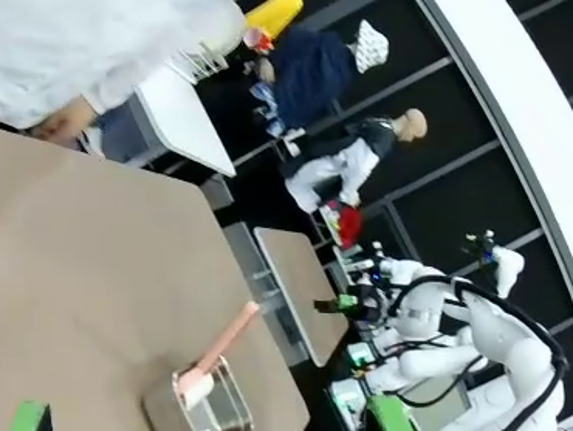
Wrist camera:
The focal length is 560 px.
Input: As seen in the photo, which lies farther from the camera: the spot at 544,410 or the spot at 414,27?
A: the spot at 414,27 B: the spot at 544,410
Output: A: the spot at 414,27
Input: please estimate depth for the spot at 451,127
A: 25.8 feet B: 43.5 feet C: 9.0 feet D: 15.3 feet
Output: D: 15.3 feet
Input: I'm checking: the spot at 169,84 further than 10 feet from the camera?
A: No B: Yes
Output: A: No
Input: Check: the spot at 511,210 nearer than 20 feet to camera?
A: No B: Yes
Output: B: Yes
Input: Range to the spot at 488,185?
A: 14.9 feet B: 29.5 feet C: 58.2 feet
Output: A: 14.9 feet
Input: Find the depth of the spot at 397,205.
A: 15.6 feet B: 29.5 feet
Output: A: 15.6 feet
